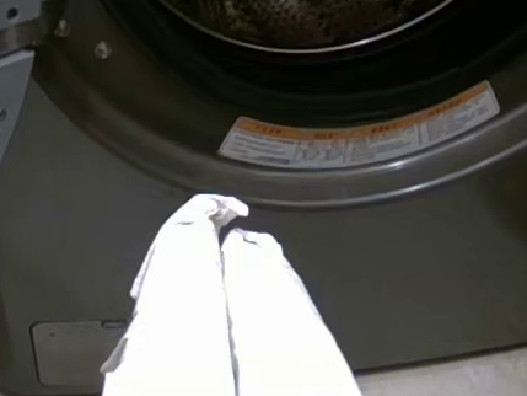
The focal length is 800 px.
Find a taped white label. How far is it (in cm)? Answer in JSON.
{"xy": [262, 144], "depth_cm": 63.9}
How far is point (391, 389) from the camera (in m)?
0.866
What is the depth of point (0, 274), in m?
0.700
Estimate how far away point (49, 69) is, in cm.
56.3
